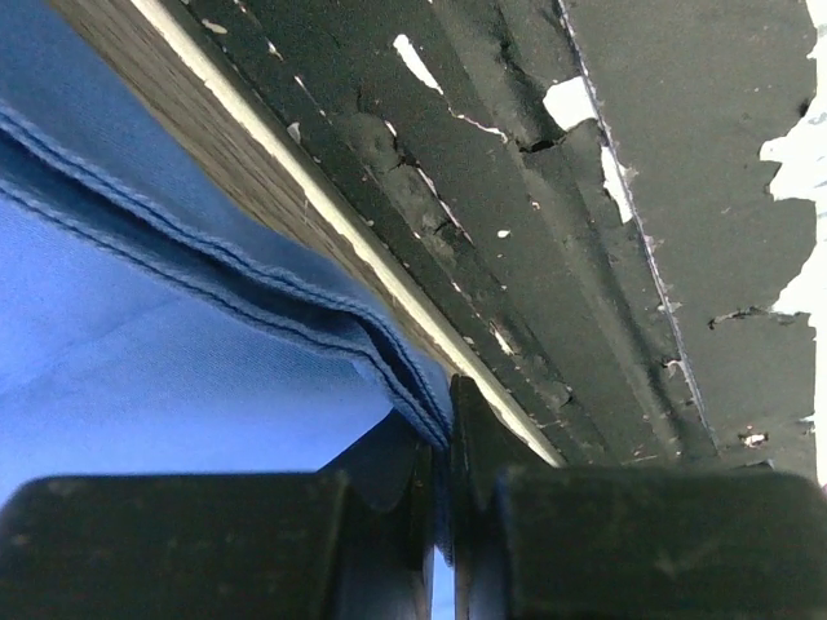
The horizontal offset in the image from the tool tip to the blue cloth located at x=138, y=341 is 8 cm to the left.
